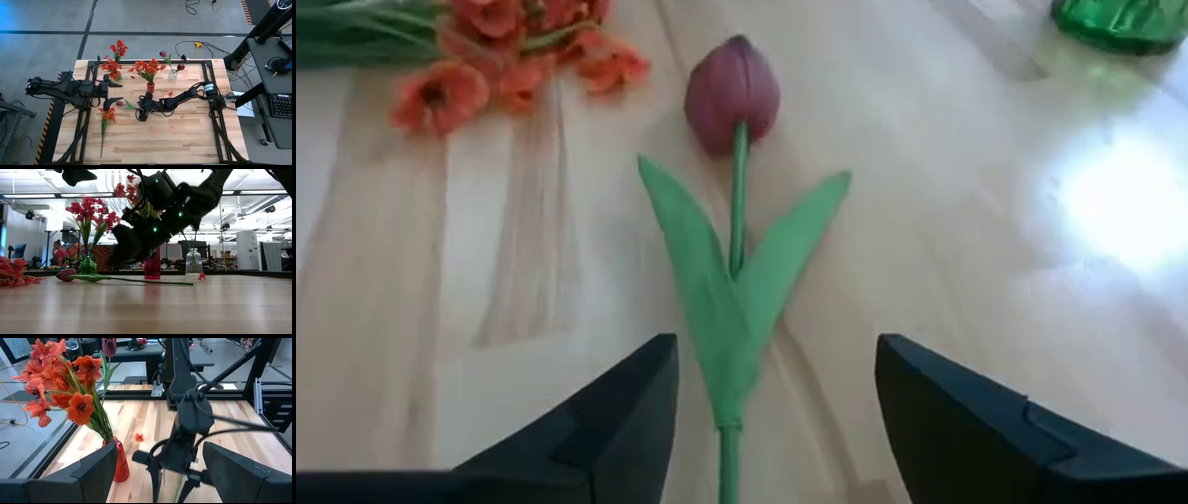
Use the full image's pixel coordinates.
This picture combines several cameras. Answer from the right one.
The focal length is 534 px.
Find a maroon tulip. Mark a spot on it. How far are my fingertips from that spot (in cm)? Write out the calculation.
Where the fingertips would meet: at (792, 360), depth ≈ 10.9 cm
Maroon tulip: at (734, 94), depth ≈ 19.1 cm
Forward = object depth − fingertip depth = 19.1 − 10.9 = 8.2 cm
Right of the fingertips ≈ -1.3 cm
Down from the fingertips ≈ -8.1 cm
Straight-line distance = √(forward² + right² + down²) = √(8.2² + (-1.3)² + (-8.1)²) = 11.6 cm
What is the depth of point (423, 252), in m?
0.17
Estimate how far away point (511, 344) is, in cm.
15.4
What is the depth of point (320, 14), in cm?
22.3
